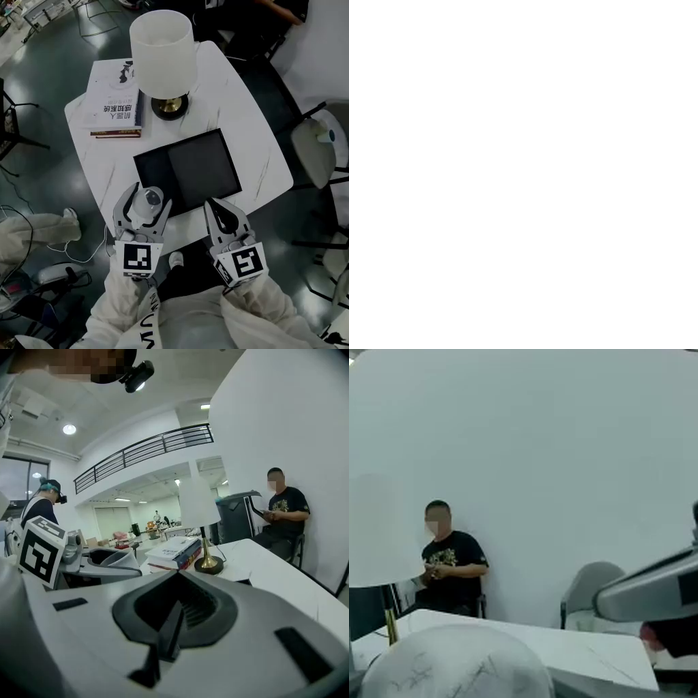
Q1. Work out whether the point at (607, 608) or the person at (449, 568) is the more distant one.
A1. The person at (449, 568).

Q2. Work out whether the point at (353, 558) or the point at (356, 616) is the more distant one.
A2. The point at (356, 616).

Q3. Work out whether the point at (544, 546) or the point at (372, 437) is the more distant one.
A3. The point at (372, 437).

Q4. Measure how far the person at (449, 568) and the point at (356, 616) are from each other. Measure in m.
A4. 0.71 metres.

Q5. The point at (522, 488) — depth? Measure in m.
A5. 1.40 metres.

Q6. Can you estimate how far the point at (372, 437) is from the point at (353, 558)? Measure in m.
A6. 2.28 metres.

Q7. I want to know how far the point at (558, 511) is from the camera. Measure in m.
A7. 1.35 metres.

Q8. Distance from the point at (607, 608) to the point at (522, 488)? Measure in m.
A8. 1.29 metres.

